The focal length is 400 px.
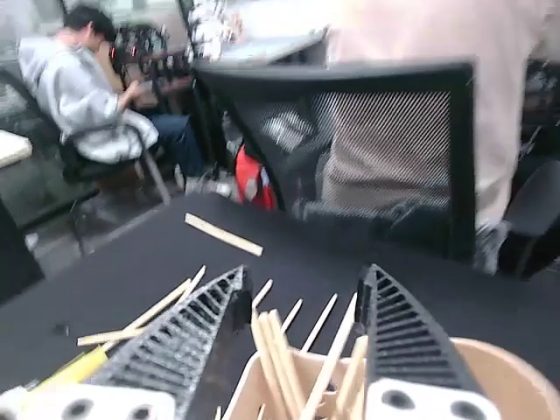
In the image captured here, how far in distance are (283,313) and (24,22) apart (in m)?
2.659

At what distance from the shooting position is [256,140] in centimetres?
71.9

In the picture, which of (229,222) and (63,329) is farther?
(229,222)

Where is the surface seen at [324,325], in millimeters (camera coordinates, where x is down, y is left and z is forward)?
(128, -52, 423)

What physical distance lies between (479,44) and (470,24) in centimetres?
2.7

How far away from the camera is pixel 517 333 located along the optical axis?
0.380 m

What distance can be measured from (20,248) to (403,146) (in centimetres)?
111.3

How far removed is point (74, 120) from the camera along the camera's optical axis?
1587mm

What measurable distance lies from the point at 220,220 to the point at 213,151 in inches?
58.34

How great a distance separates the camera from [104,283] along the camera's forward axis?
1.791 ft

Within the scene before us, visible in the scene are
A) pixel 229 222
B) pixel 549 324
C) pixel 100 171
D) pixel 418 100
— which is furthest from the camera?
pixel 100 171

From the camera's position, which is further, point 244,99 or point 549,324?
point 244,99

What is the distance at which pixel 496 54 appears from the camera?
19.71 inches

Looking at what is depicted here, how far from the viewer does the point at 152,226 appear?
0.646 m

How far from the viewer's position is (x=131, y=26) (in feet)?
6.238

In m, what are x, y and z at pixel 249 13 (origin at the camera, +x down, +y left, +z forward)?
(-1.047, 0.138, 2.180)

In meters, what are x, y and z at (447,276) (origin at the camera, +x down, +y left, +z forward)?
(0.081, -0.195, 0.451)

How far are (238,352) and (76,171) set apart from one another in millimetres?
1569

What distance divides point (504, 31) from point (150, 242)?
55.7 cm

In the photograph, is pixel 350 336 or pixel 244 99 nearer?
pixel 350 336

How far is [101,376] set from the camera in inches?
3.25

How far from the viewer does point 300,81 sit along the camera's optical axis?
556mm

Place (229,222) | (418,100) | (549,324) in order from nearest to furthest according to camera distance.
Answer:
1. (549,324)
2. (418,100)
3. (229,222)
